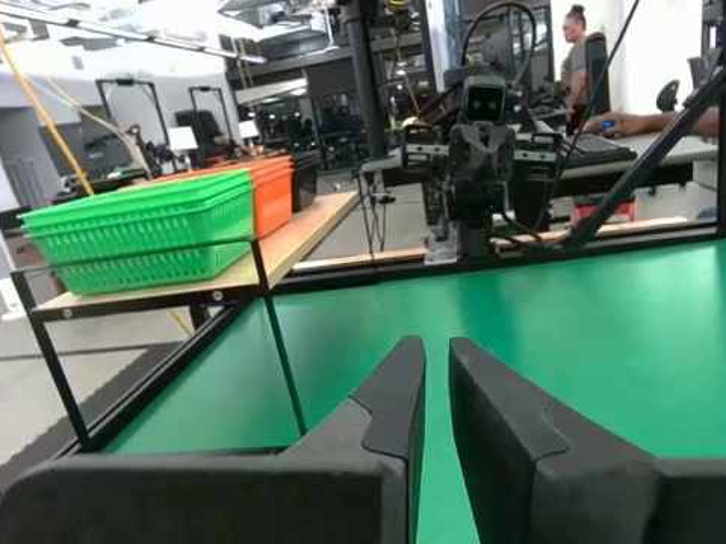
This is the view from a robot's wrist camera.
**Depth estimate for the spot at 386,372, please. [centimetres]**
8.5 cm

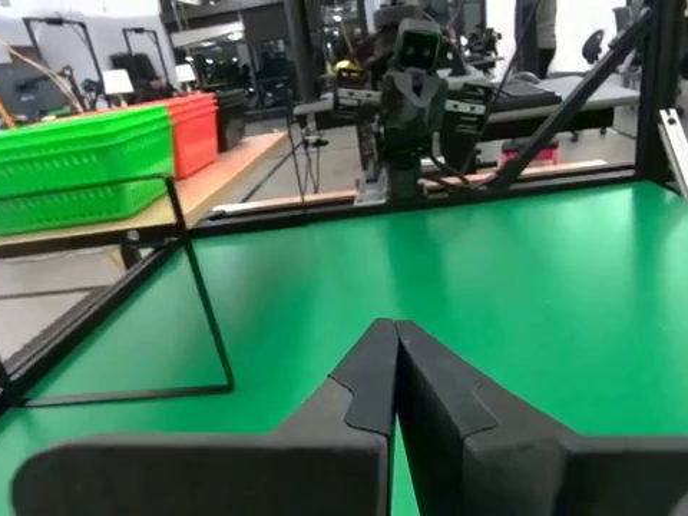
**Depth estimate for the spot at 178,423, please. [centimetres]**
36.7 cm

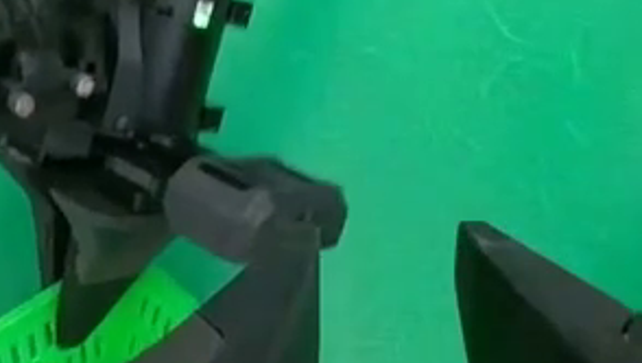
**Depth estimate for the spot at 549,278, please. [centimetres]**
8.5 cm

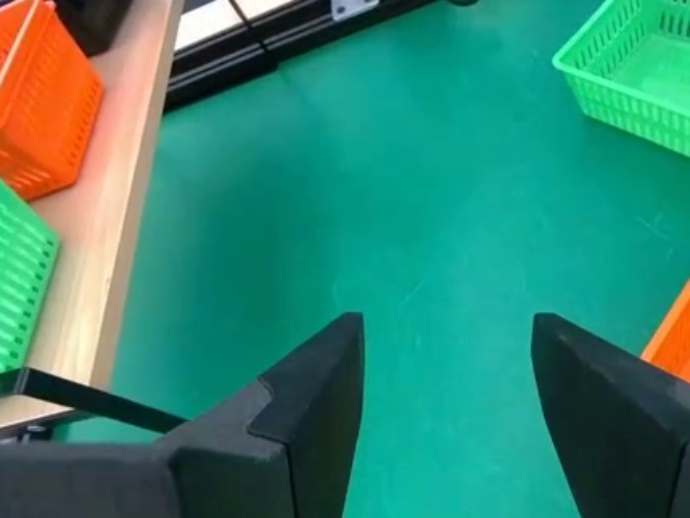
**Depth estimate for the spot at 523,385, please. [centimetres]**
30.9 cm

